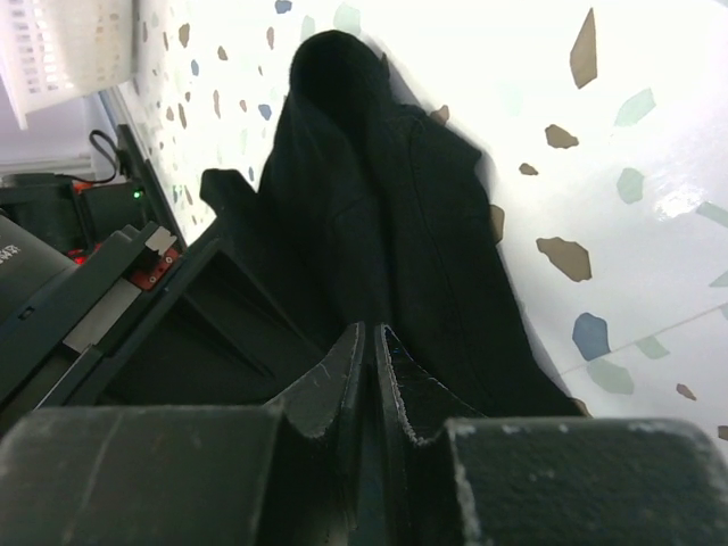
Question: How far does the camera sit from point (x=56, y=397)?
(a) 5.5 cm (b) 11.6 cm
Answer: (b)

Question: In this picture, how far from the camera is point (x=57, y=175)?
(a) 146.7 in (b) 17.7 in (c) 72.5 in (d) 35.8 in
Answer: (b)

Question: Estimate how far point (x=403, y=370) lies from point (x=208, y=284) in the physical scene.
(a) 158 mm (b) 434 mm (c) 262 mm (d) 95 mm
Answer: (d)

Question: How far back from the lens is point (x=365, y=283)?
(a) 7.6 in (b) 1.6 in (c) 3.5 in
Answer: (a)

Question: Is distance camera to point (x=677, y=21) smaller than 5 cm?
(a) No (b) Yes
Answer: (a)

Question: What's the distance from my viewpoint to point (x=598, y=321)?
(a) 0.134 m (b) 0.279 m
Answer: (a)

